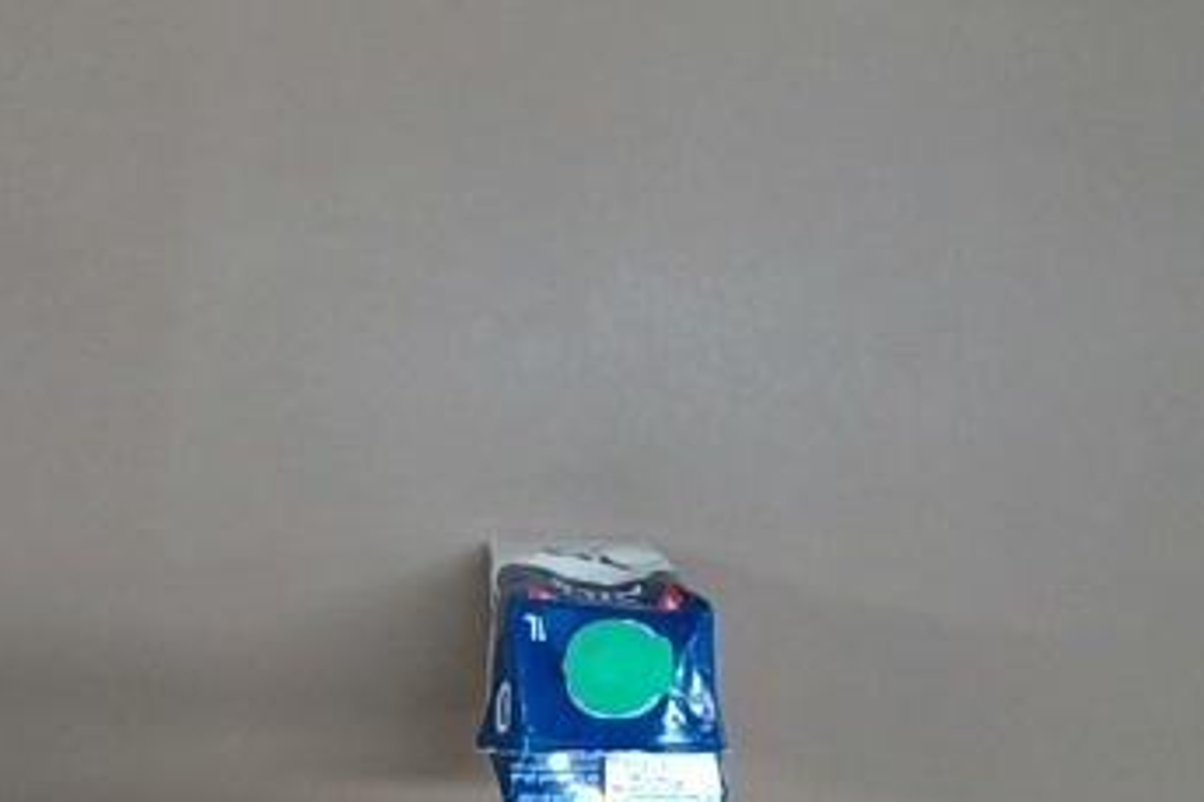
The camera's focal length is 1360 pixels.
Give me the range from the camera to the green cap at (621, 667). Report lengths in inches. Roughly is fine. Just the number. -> 17
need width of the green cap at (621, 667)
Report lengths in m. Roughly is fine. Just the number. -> 0.03
